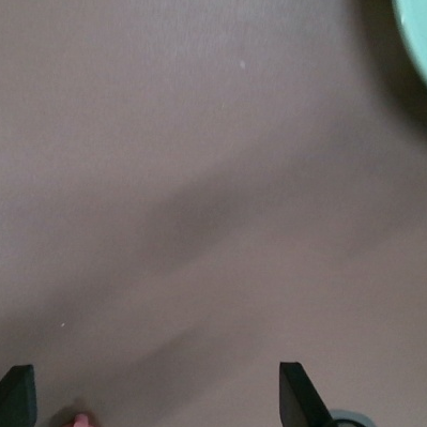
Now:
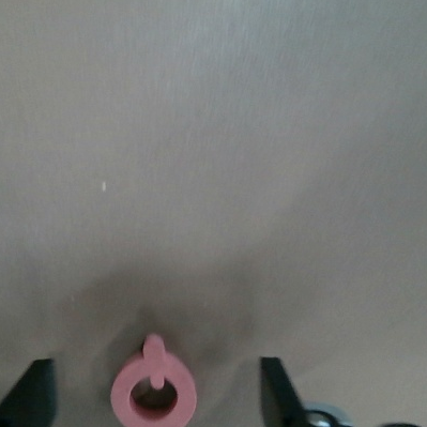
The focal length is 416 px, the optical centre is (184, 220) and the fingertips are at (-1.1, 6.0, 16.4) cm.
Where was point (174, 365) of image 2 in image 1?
out of view
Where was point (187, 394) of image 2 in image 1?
out of view
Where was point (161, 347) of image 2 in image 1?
[86, 424]
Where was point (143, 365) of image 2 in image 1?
out of view
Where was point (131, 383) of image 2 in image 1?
out of view
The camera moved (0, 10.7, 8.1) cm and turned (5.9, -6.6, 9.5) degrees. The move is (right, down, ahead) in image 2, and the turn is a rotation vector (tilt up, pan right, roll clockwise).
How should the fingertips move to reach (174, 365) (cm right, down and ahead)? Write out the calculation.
In image 1: out of view, so can't triangulate
Depth ≈ 15.7 cm
Right of the camera = (x − centre x) × depth / focal length = (174 − 184) × 15.7 / 416 = -0.4 cm
Down from the camera = (y − centre y) × depth / focal length = (365 − 220) × 15.7 / 416 = 5.5 cm
Offset = (right, down, depth) − fingertips = (-0.4, 5.5, 15.7) − (-1.1, 6.0, 16.4) = (0.7, -0.5, -0.7) cm
Between the fingers? yes
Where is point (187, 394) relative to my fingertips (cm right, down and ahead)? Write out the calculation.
In image 1: out of view, so can't triangulate
Depth ≈ 15.8 cm
Right of the camera = (x − centre x) × depth / focal length = (187 − 184) × 15.8 / 416 = 0.1 cm
Down from the camera = (y − centre y) × depth / focal length = (394 − 220) × 15.8 / 416 = 6.6 cm
Offset = (right, down, depth) − fingertips = (0.1, 6.6, 15.8) − (-1.1, 6.0, 16.4) = (1.2, 0.6, -0.6) cm
Between the fingers? yes
